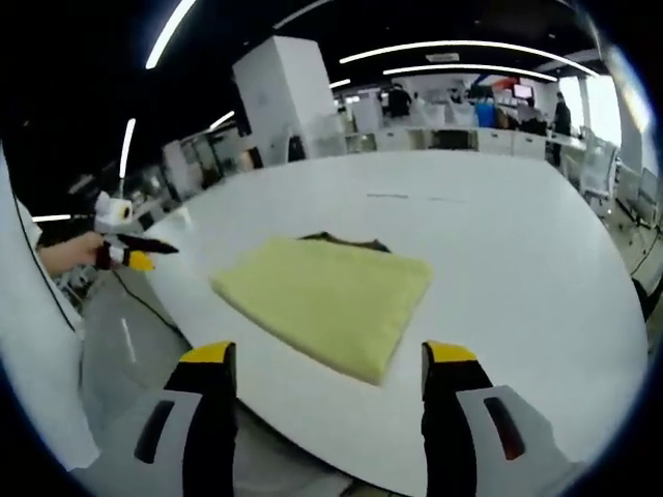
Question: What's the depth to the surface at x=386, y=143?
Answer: Roughly 2.249m from the viewpoint.

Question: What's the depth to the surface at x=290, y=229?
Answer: Roughly 0.556m from the viewpoint.

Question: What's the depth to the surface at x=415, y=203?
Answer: Roughly 0.507m from the viewpoint.

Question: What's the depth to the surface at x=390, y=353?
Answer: Roughly 0.219m from the viewpoint.

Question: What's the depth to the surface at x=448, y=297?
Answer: Roughly 0.261m from the viewpoint.

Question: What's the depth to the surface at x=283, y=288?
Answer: Roughly 0.356m from the viewpoint.

